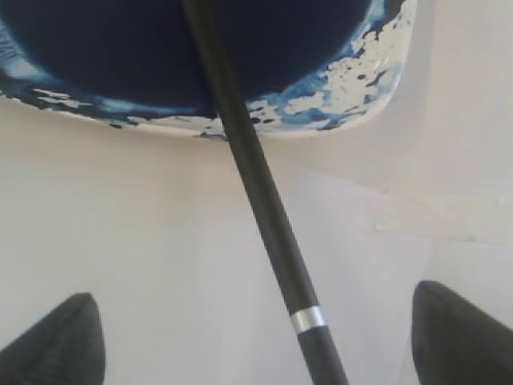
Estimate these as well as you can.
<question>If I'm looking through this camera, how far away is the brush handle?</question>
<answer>14.0cm</answer>
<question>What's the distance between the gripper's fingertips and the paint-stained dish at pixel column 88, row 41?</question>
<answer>17.7cm</answer>
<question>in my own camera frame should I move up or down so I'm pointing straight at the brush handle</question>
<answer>down</answer>
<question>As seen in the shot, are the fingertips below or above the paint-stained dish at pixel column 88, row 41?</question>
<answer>below</answer>
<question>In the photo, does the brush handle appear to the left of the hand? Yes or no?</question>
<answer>no</answer>
